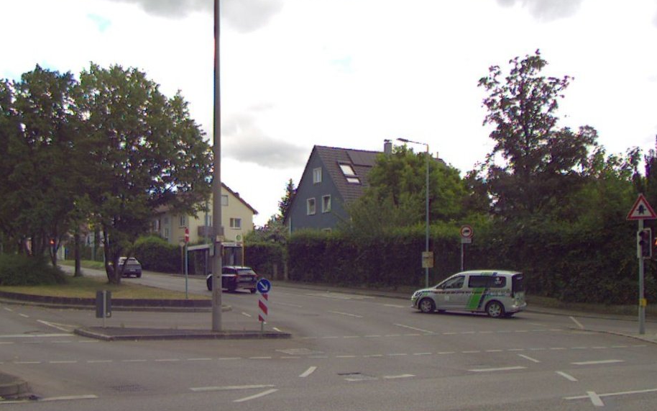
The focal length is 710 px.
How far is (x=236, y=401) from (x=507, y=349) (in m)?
9.75

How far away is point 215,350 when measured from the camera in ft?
47.9

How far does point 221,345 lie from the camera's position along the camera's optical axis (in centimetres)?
1580

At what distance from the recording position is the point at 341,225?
4874 cm

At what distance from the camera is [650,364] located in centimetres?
1492

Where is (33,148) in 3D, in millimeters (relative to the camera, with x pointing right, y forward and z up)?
(-15640, 36135, 2991)

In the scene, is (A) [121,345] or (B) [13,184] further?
(B) [13,184]

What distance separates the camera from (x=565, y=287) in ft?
114

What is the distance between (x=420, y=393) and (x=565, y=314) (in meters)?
20.7

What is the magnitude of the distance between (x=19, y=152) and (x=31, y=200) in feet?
11.5

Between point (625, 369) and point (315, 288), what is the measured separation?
28.4m

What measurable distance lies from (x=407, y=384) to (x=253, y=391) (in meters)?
2.57

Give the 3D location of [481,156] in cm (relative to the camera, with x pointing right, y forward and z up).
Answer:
(788, 3978, 240)

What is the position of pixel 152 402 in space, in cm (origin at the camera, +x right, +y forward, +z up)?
(-221, 857, -238)

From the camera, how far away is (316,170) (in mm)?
61719

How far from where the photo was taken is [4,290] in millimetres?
30727

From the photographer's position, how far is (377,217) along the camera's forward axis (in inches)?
1824

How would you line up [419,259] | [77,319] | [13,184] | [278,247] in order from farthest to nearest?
1. [278,247]
2. [419,259]
3. [13,184]
4. [77,319]

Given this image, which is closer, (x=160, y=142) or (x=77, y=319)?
(x=77, y=319)

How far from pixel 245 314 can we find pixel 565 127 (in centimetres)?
1990

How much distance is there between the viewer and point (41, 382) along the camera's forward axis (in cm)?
984

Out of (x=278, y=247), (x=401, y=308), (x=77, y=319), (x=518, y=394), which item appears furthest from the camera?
(x=278, y=247)

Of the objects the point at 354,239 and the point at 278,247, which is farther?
the point at 278,247
